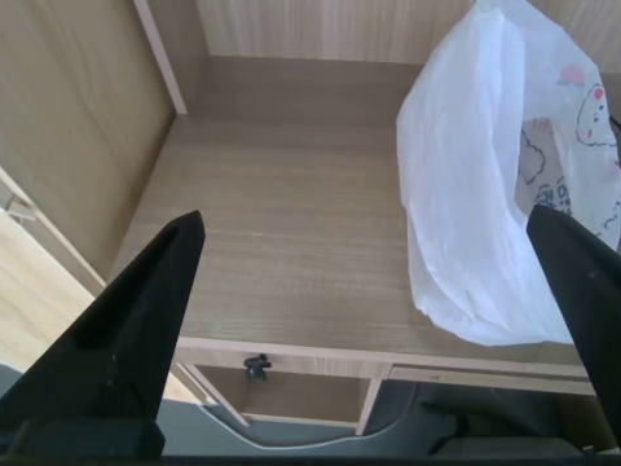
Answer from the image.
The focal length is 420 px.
From this vantage point, how far off is the bag at <506, 194> (meters)?
0.324 m or so.

The spot at pixel <424, 333> — depth (meters)?
It's 0.424 m away.

Which is farther from the spot the photo was taken from, the spot at pixel <4, 99> or the spot at pixel <263, 444>?
The spot at pixel <263, 444> is the more distant one.

Compare the depth of the spot at pixel <104, 394> and the spot at pixel <374, 95>; which is closer to the camera?
The spot at pixel <104, 394> is in front.

Compute the depth of the spot at pixel <414, 436> in camera coordinates. Measure in meters.
Looks like 1.013 m.

Please report the distance between the lens and the spot at pixel <39, 320>. Measure in meters.
I'd estimate 0.653 m.

